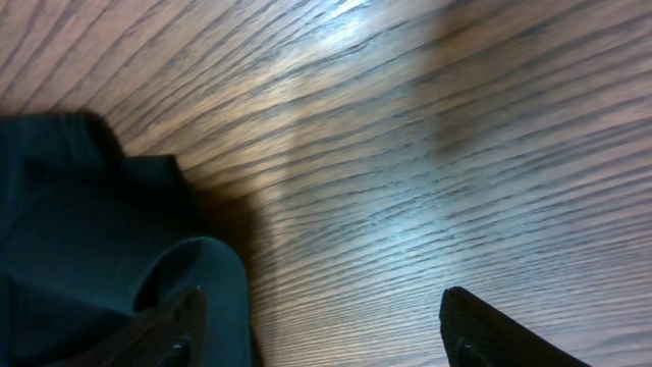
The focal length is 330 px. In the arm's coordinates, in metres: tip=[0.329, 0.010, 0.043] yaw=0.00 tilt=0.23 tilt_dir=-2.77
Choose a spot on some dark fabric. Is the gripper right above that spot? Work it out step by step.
Dark fabric: pixel (107, 246)
Where the gripper would land: (350, 205)
Offset right in the picture ≈ -0.092 m
Offset up in the picture ≈ -0.010 m
Picture right, in the arm's axes = (cos(yaw), sin(yaw)) = (cos(0.00), sin(0.00)) = (1.000, 0.000)
Picture up, in the arm's axes = (-sin(yaw), cos(yaw)) = (0.000, 1.000)
Move = offset right · picture right + offset up · picture up = -0.092 · (1.000, 0.000) + (-0.010) · (0.000, 1.000) = (-0.092, -0.010) m
Goal = tip + move = (0.329, 0.010) + (-0.092, -0.010) = (0.237, 0.000) m
Distance to move = √((-0.092)² + (-0.010)²) = 0.093 m
Lined up (within 0.02 m)? 0.093 ≥ 0.02, so no
